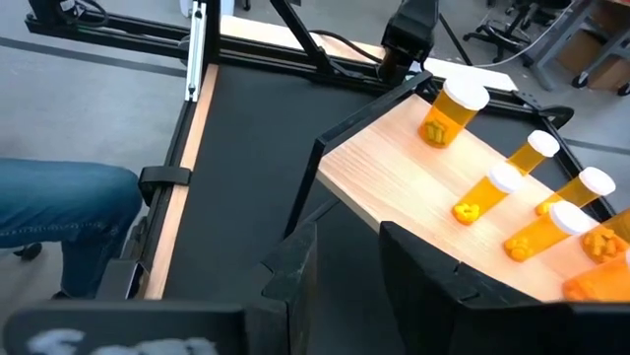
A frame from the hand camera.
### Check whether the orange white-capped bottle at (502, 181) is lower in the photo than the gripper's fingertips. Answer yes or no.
no

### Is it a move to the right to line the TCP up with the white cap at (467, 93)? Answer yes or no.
yes

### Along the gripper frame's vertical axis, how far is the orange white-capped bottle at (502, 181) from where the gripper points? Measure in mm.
34 mm down

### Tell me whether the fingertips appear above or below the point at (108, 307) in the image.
above

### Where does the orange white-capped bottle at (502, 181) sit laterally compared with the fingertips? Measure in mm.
136 mm right

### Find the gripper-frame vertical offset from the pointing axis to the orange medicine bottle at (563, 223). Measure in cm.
6 cm down

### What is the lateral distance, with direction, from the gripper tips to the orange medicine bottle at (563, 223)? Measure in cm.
17 cm right

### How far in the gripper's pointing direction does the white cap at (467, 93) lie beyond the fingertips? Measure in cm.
about 22 cm

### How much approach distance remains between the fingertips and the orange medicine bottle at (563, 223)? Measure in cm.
about 11 cm

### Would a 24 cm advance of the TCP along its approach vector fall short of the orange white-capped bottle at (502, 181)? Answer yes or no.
no

